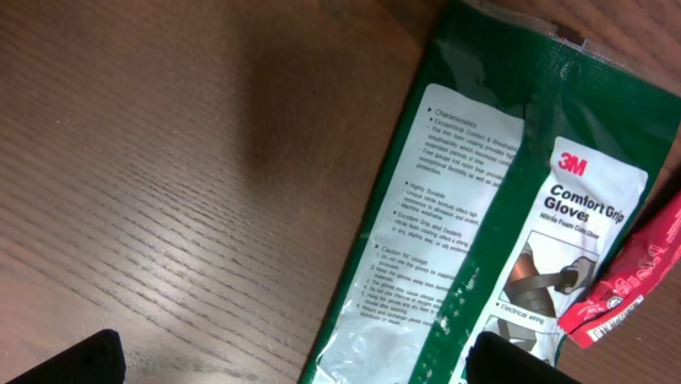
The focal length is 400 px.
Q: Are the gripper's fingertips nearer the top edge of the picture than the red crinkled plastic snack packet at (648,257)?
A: no
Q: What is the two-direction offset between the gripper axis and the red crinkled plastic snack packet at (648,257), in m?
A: right by 0.182, then down by 0.036
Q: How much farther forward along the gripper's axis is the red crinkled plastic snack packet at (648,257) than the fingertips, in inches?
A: 3.9
